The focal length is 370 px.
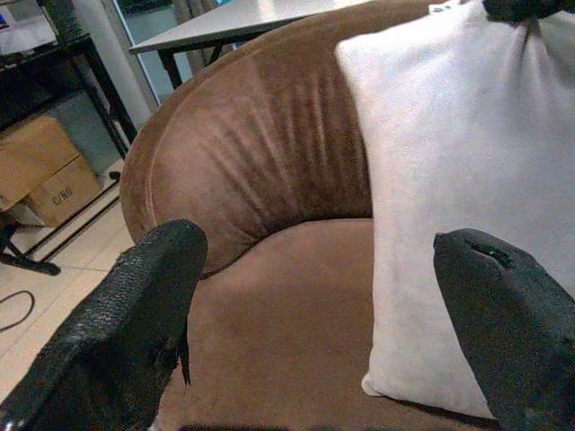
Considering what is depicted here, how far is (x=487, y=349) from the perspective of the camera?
0.08 metres

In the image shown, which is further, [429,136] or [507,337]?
[429,136]

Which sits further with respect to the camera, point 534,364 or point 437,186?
point 437,186

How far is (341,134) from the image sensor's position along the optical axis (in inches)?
26.01

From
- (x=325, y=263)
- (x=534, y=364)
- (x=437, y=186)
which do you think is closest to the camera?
(x=534, y=364)

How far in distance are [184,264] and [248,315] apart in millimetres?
507

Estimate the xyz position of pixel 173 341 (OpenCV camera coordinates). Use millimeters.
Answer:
(-25, 27, 78)

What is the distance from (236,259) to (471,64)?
1.739 feet

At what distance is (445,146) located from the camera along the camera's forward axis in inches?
12.08

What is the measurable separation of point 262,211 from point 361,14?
0.40m

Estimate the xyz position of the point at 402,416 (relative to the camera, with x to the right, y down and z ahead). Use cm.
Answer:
(12.8, 22.8, 41.2)

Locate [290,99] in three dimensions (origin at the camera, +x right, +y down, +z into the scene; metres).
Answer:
(0.003, -0.213, 0.667)

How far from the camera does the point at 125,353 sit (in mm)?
62

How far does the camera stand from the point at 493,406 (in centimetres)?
7.5

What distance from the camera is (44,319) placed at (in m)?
1.24

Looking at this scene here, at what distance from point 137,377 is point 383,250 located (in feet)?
1.06

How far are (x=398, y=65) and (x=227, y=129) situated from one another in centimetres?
38.4

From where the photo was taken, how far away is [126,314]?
0.06m

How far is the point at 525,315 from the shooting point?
6.5cm

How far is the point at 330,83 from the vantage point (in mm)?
648

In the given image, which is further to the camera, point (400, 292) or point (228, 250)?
point (228, 250)

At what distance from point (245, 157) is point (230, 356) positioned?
347mm

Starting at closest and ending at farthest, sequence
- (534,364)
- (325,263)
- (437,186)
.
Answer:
1. (534,364)
2. (437,186)
3. (325,263)
